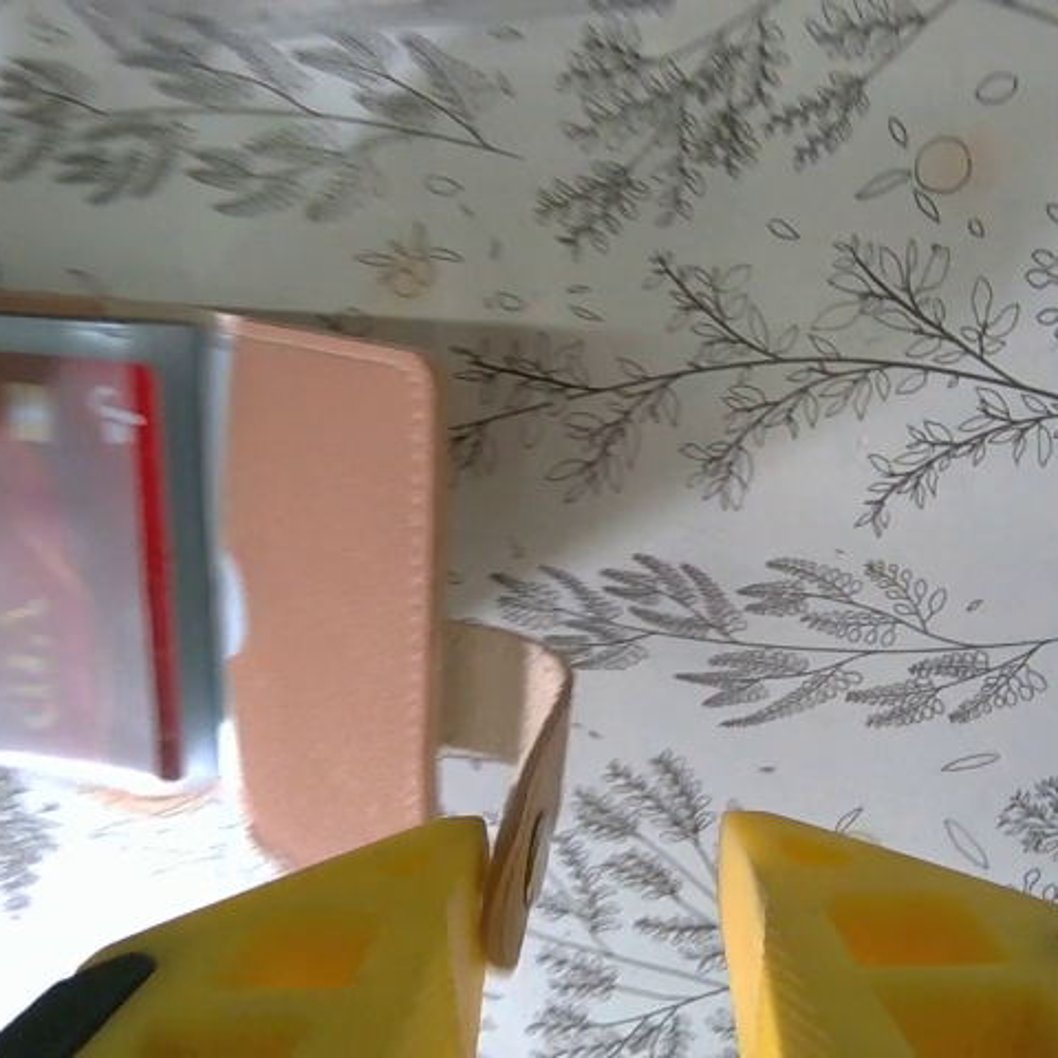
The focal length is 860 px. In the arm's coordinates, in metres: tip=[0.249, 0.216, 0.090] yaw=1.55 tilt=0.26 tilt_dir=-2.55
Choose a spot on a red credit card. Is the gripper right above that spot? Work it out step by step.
Red credit card: pixel (38, 450)
Where the gripper would land: (661, 617)
Error right in the image ~ -0.116 m
Error up in the image ~ 0.036 m
Image right, in the arm's axes = (cos(yaw), sin(yaw)) = (cos(1.55), sin(1.55)) = (0.021, 1.000)
Image up, in the arm's axes = (-sin(yaw), cos(yaw)) = (-1.000, 0.021)
Move = error right * image right + error up * image up = -0.116 * (0.021, 1.000) + 0.036 * (-1.000, 0.021) = (-0.038, -0.115) m
Goal = tip + move = (0.249, 0.216) + (-0.038, -0.115) = (0.211, 0.101) m
Length of the move = sqrt((-0.038)**2 + (-0.115)**2) = 0.121 m
Lined up (within 0.02 m)? 0.121 >= 0.02, so no
